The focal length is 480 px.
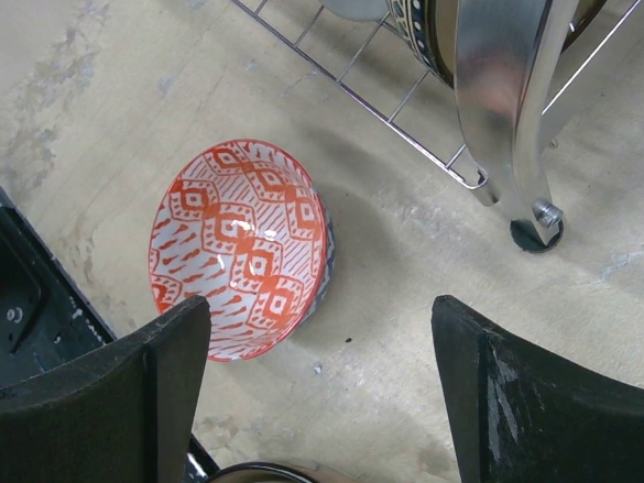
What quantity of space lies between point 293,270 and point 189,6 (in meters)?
0.240

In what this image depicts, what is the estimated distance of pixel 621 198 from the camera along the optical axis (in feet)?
0.703

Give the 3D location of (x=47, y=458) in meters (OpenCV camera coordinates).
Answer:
(-0.036, 0.029, 0.062)

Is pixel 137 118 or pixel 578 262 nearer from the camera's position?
pixel 578 262

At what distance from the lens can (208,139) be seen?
1.140ft

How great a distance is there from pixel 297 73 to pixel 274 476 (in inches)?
9.45

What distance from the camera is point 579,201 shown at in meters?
0.223

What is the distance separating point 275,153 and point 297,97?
0.271ft

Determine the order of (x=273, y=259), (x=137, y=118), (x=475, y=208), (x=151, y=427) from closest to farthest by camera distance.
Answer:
(x=151, y=427)
(x=475, y=208)
(x=273, y=259)
(x=137, y=118)

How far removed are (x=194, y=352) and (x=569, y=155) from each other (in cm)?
19.6

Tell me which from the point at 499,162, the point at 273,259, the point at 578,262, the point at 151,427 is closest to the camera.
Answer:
the point at 151,427

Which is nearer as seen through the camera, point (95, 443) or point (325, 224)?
point (95, 443)

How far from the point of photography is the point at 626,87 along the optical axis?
0.220 metres

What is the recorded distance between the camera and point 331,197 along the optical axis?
289 millimetres

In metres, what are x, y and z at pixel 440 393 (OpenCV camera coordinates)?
(0.060, 0.077, 0.240)

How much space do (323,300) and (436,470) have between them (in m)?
0.108

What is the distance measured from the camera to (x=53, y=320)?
399mm

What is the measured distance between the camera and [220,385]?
0.309 m

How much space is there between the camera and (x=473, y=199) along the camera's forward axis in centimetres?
24.7

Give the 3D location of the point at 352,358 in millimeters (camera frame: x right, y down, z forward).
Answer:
(17, 66, 267)

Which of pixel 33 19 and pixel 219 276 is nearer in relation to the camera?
pixel 219 276

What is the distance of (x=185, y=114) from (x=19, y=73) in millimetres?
259

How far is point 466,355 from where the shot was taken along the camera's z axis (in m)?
0.114
